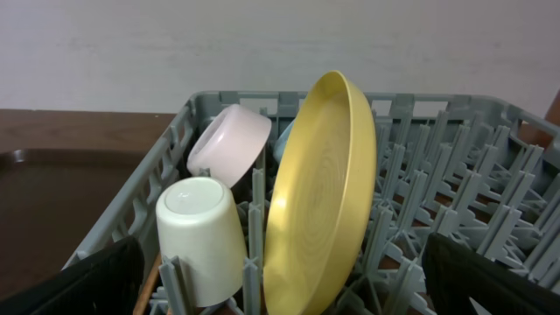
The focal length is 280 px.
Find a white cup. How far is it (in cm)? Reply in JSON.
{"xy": [199, 224], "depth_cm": 19.3}
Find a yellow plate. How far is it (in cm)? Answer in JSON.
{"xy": [324, 186], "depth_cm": 24.4}
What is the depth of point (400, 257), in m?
0.284
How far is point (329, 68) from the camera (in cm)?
56.7
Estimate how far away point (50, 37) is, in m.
0.557
